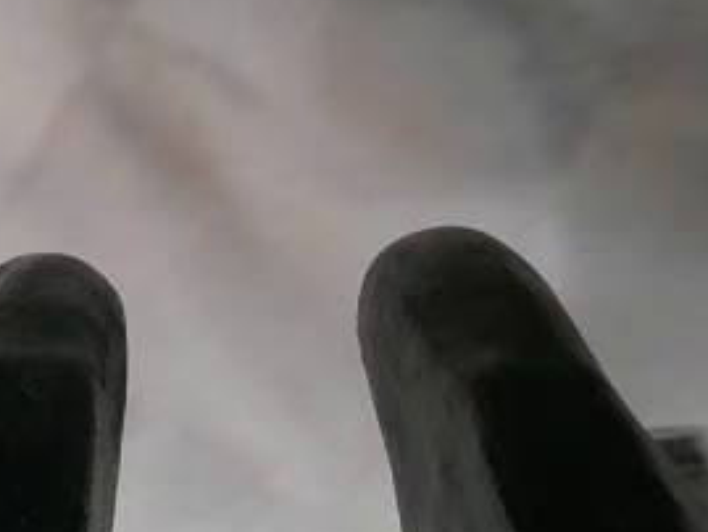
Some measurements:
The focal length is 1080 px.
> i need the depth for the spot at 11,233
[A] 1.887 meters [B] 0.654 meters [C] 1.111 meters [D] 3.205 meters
B
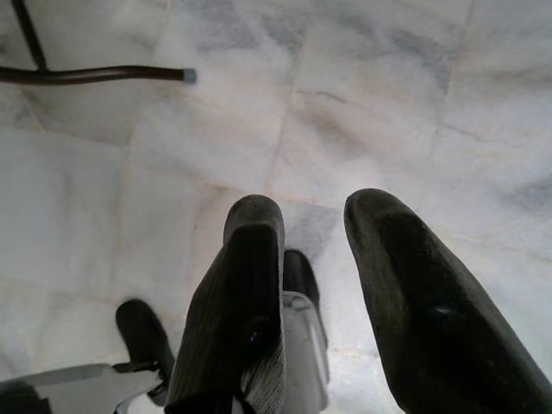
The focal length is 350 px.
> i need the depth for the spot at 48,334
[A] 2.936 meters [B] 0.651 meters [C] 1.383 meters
B
